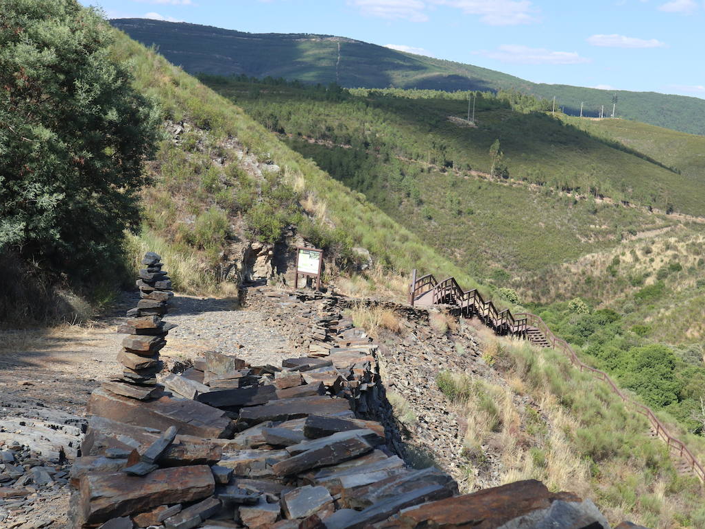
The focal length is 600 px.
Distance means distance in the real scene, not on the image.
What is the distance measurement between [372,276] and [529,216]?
51.9 meters

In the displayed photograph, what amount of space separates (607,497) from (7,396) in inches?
426

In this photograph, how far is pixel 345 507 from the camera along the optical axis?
10.6ft

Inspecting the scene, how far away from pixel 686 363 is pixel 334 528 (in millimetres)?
34361

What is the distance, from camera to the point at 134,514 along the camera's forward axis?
336cm

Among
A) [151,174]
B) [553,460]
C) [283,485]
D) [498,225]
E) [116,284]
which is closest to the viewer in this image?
[283,485]

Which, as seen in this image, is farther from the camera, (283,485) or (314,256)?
(314,256)

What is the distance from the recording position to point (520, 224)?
67.0 m

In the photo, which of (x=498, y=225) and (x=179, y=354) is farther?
(x=498, y=225)

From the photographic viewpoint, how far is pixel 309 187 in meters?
23.4

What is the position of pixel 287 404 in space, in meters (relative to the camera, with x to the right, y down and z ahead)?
(-0.59, 1.26, 5.44)

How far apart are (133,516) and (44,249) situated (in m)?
10.6

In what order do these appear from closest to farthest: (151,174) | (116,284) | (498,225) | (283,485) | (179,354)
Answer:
(283,485) < (179,354) < (116,284) < (151,174) < (498,225)

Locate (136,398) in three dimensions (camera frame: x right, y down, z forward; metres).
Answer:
(-1.90, 1.18, 5.33)

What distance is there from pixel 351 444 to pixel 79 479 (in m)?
1.65

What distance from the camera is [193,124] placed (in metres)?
22.7

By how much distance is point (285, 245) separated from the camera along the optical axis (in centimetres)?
1960

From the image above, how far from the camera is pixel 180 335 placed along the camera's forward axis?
11.2m

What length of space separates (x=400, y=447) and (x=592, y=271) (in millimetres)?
52567

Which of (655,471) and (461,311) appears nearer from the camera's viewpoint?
(655,471)

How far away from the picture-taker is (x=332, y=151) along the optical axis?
6821 centimetres

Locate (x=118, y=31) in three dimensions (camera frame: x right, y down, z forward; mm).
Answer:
(-10084, -10082, 26229)

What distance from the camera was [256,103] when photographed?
2727 inches
